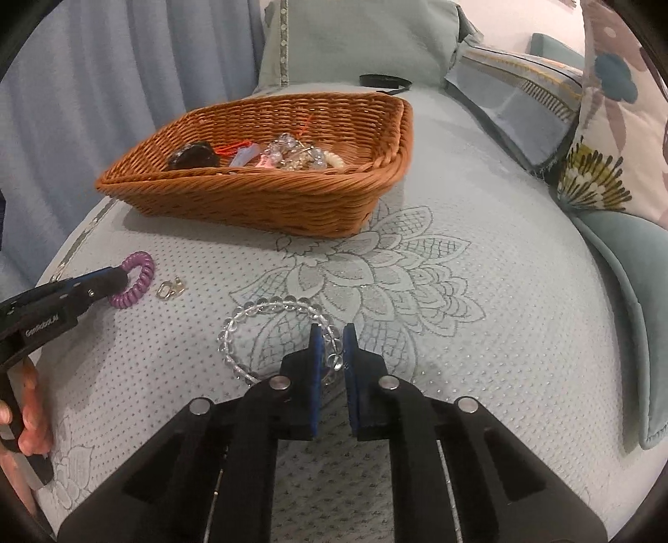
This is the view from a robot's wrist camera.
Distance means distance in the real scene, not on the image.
The direct distance between point <325, 162> and point <539, 308> works out to 18.5 cm.
Point <326, 67> is at a depth of 75.9 cm.
Comparing point <502, 105> and point <261, 175>, the more distant object is point <502, 105>.
Measured in 3D, the distance from point <502, 105> to point <261, 175> is 53.9 cm.
